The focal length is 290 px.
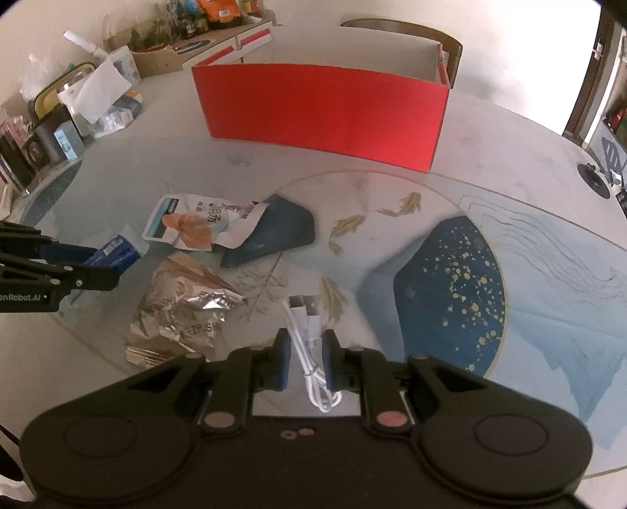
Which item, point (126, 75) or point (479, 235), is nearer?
point (479, 235)

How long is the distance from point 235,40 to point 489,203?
92.1cm

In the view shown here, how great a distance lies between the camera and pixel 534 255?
0.743ft

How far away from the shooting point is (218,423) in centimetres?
5.4

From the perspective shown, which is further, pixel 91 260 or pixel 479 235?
pixel 479 235

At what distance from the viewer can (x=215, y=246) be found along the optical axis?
25.0 cm

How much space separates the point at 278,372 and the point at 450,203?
250 millimetres

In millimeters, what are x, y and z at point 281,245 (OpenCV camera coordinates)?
(-22, -19, 246)

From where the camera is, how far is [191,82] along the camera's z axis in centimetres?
49.9

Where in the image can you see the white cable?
(309, 341)

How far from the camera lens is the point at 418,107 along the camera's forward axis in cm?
22.6

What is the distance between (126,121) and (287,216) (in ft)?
1.35

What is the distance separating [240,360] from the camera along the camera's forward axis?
8.5cm

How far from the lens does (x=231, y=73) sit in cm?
25.4

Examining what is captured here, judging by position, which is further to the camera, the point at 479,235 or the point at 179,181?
the point at 179,181

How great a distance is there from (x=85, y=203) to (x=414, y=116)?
0.41 m

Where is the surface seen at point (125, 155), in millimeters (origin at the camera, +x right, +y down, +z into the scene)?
(-277, -172, 359)

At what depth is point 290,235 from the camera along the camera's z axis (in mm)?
251
